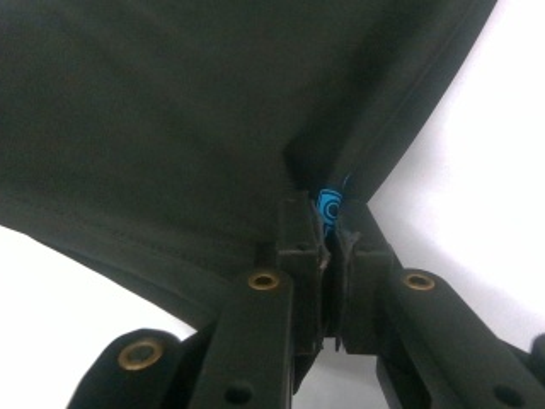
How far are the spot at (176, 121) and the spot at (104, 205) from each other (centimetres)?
About 4 centimetres apart.
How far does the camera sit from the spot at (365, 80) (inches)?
About 5 inches from the camera.
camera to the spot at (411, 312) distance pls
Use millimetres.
The camera is 62 millimetres from the spot at (411, 312).
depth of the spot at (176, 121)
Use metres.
About 0.14 metres from the camera.
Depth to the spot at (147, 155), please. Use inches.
5 inches from the camera.
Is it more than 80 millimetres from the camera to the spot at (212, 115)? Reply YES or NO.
YES
